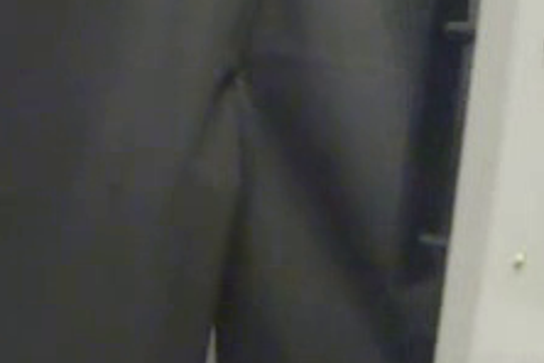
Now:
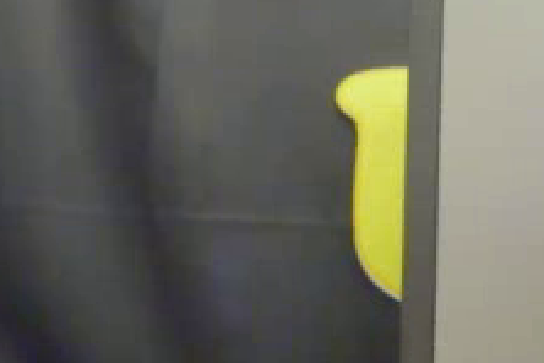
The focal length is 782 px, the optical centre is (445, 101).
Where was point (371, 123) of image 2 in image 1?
out of view
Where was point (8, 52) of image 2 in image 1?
out of view
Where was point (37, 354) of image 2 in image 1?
[317, 183]
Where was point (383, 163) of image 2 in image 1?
out of view
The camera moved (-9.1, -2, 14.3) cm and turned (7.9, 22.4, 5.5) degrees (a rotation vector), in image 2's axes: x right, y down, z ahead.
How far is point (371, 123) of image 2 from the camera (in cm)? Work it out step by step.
In image 1: out of view, so can't triangulate
Estimated depth: about 88.0 cm
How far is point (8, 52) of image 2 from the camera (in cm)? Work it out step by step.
In image 1: out of view, so can't triangulate
Estimated depth: about 84.3 cm
